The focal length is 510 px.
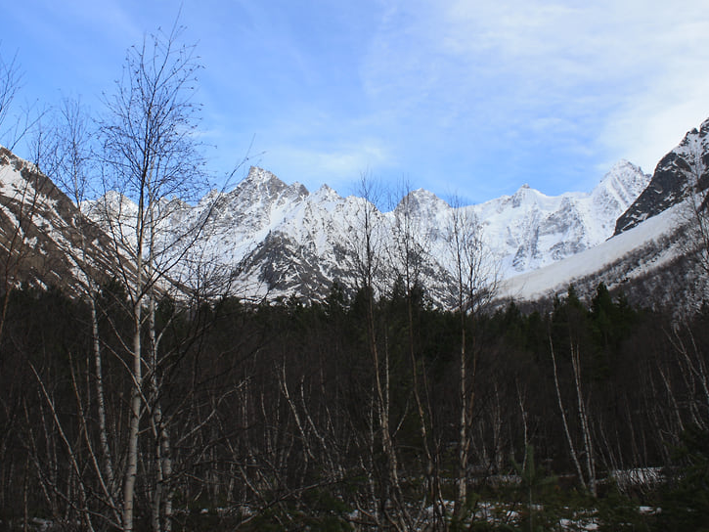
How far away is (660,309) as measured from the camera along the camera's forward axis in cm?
2281

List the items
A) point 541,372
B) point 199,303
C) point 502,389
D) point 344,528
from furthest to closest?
point 541,372 → point 502,389 → point 344,528 → point 199,303

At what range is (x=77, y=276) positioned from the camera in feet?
16.9

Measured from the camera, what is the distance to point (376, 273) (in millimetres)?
9119

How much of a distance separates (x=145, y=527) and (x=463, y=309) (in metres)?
6.24

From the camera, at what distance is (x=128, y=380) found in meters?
6.17

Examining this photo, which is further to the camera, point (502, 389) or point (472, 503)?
point (502, 389)

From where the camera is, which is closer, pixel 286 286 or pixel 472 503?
pixel 286 286

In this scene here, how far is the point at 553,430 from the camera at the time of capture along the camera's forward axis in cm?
3114

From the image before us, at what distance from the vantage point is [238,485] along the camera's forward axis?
53.0 ft

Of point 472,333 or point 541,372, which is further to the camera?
point 541,372

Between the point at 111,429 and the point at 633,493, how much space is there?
19.0m

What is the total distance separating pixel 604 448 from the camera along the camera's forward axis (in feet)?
99.4

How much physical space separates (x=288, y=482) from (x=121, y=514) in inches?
367

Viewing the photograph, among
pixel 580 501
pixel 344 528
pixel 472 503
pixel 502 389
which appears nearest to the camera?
pixel 344 528

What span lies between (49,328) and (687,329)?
637 inches

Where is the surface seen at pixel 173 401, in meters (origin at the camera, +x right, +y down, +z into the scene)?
(-1.76, 1.32, 4.90)

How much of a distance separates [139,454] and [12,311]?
234 cm

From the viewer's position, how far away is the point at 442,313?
2160 centimetres

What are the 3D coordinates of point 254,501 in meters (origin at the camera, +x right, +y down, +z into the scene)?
(-0.94, 2.20, 4.73)

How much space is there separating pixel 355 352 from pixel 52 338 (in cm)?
538

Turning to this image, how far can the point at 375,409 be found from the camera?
8.69 meters

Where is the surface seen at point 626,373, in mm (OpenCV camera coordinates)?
(15370, 6071, 29341)
